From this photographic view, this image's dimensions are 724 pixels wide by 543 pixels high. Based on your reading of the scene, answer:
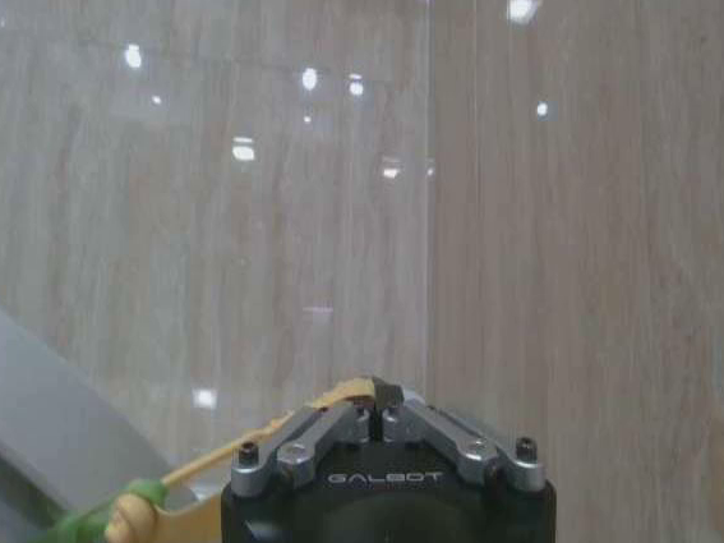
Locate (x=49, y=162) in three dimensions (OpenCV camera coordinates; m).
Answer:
(-0.568, -0.148, 0.741)

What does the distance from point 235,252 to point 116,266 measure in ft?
0.685

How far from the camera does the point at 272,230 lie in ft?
2.554

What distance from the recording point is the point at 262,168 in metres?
0.792

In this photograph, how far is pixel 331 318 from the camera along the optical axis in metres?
0.769

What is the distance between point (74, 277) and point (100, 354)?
0.113m

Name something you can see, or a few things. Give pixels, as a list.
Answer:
- tan strap [351,390]

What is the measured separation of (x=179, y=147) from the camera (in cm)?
77.7

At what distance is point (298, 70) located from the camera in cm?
82.6

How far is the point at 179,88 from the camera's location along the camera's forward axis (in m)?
0.792

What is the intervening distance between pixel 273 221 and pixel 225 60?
0.263m

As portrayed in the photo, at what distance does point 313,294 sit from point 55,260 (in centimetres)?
45.6

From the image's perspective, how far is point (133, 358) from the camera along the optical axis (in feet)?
2.362

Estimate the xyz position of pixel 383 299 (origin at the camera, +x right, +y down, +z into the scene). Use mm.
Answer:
(41, 39, 783)

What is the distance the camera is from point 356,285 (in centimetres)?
78.2
